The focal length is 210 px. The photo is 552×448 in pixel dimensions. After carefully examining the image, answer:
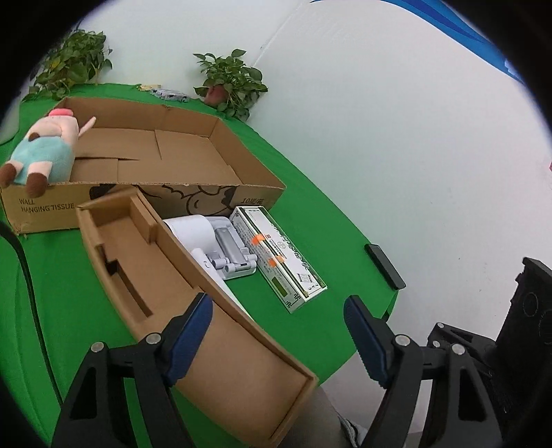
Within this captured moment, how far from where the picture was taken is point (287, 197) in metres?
0.53

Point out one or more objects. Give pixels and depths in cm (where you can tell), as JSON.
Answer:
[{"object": "white hair dryer", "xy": [193, 228], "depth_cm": 20.5}, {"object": "big open cardboard box", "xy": [193, 186], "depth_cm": 23.1}, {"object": "black phone", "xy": [385, 265], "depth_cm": 51.6}, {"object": "plush pig", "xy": [45, 151]}, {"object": "long narrow cardboard box", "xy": [165, 296], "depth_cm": 15.3}, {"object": "green-and-white carton", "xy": [276, 261], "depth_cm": 27.1}]

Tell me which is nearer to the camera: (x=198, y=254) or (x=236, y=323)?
(x=236, y=323)

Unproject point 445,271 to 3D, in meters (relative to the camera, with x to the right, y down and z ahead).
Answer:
(0.491, 0.094, 0.475)

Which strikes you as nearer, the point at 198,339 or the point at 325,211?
the point at 198,339

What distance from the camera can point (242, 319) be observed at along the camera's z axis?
0.16 meters

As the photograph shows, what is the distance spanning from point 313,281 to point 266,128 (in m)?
0.84

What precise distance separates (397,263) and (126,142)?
77.4 cm

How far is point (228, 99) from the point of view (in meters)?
0.83

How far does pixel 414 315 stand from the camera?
54.3 cm

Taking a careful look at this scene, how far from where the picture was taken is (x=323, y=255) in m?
0.41

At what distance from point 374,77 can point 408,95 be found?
5.74 inches

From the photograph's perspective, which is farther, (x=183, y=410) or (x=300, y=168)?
(x=300, y=168)

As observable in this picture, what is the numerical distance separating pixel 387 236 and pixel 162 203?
60.9 centimetres

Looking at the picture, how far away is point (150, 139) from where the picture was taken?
0.37m

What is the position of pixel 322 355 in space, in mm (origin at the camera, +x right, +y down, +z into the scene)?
(56, 148, 237)

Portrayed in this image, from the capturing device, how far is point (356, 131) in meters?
0.62

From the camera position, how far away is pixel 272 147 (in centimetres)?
85.4
